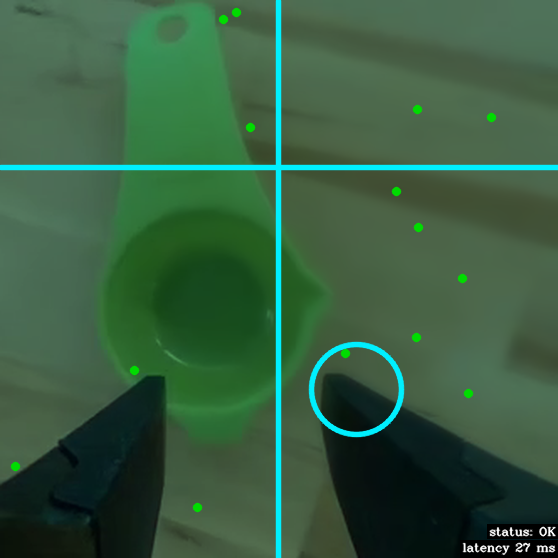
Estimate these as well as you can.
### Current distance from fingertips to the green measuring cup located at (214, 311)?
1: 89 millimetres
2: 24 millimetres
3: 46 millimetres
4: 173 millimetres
1

